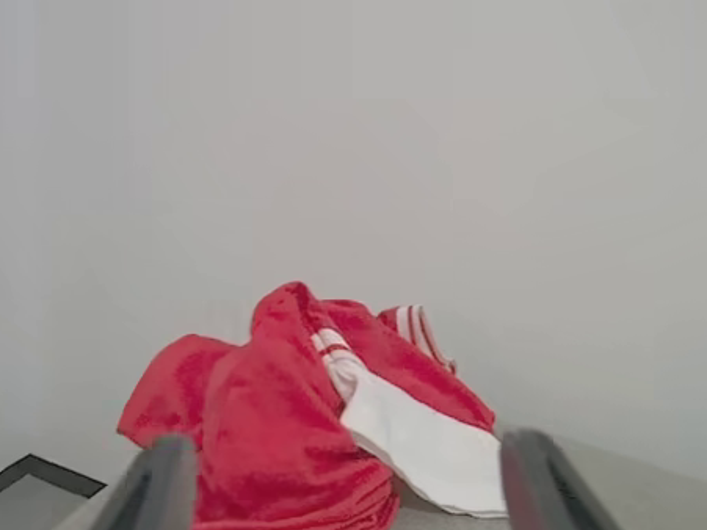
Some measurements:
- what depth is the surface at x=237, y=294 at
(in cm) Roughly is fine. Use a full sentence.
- The distance from the camera to the surface at x=237, y=294 is 78 cm.
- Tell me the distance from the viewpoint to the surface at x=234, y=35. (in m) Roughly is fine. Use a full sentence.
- Along the camera's viewing axis, the surface at x=234, y=35 is 0.72 m out.
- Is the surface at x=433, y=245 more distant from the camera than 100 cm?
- no
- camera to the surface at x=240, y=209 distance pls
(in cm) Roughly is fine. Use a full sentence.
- In this image, the depth of the surface at x=240, y=209 is roughly 76 cm.
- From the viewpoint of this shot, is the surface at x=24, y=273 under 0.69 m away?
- no
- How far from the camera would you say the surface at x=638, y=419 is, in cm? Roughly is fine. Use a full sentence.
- The surface at x=638, y=419 lies at roughly 64 cm from the camera.
